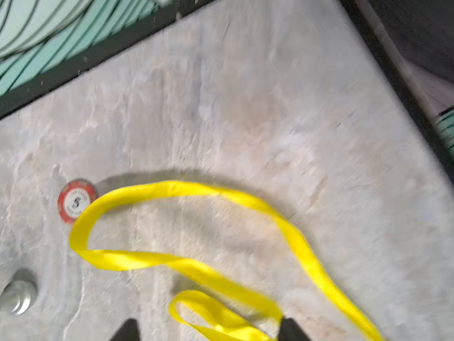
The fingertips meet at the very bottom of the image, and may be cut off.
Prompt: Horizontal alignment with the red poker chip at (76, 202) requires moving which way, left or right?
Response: Left

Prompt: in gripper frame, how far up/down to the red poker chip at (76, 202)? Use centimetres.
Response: 2.7 cm down

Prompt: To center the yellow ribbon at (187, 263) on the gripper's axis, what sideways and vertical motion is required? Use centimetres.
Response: 1.6 cm left, then 6.4 cm down

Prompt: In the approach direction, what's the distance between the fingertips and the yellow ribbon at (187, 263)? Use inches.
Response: 4.3 in

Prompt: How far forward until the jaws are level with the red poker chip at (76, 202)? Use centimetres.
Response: 14.8 cm

